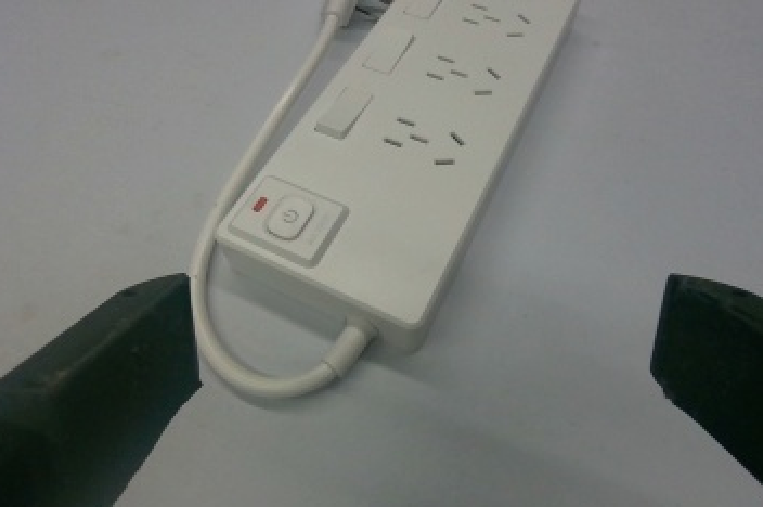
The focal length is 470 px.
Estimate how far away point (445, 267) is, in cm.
16.9
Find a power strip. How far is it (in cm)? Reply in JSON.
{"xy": [350, 226], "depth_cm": 17.7}
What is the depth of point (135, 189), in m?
0.218
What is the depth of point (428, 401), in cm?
17.0
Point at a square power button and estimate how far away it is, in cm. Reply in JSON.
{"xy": [285, 219], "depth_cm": 17.6}
